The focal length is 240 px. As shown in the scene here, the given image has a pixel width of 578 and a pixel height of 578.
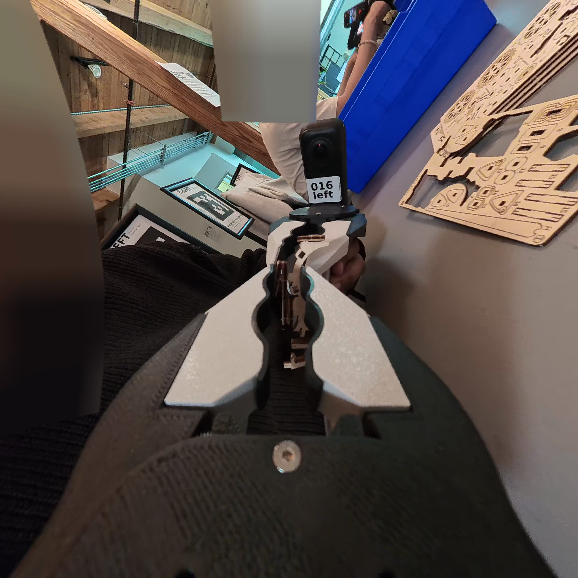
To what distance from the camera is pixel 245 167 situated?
1.736 meters

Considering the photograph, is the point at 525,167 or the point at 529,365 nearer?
the point at 529,365

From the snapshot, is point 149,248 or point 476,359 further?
point 149,248

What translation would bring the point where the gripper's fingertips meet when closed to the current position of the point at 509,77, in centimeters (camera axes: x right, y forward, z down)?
(19.4, 6.0, -17.1)

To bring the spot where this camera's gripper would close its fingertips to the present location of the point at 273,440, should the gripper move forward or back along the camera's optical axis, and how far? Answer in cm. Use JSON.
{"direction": "back", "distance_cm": 10.0}

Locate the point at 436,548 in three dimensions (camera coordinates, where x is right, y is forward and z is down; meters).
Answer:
(0.024, 0.039, 0.042)

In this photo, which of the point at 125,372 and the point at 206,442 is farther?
the point at 125,372

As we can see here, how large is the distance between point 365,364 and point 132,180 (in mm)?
4960

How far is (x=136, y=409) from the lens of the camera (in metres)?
0.062

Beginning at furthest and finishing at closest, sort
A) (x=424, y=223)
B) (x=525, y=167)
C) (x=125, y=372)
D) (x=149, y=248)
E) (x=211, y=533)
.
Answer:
(x=149, y=248) → (x=424, y=223) → (x=125, y=372) → (x=525, y=167) → (x=211, y=533)

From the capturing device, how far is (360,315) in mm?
94

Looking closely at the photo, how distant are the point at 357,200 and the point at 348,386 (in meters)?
0.470

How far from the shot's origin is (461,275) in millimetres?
173

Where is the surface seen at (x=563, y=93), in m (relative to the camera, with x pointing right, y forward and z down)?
(0.192, 0.169, -0.136)

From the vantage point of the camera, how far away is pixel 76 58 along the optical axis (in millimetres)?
2575

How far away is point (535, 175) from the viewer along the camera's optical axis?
15.2cm

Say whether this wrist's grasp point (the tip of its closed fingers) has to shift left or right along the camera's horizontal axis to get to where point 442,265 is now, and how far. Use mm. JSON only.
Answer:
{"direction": "right", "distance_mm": 122}

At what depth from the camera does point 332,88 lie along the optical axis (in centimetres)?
442.9

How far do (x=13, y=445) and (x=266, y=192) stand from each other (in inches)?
50.18

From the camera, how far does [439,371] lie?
0.500 ft

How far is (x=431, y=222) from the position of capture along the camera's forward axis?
0.233 m

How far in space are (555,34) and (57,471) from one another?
0.486 m

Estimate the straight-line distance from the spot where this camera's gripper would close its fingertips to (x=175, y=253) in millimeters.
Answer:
282

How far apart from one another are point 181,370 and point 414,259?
222mm

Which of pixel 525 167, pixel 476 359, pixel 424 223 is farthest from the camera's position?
pixel 424 223

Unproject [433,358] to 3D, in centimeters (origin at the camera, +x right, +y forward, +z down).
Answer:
(9.6, 16.1, 4.6)
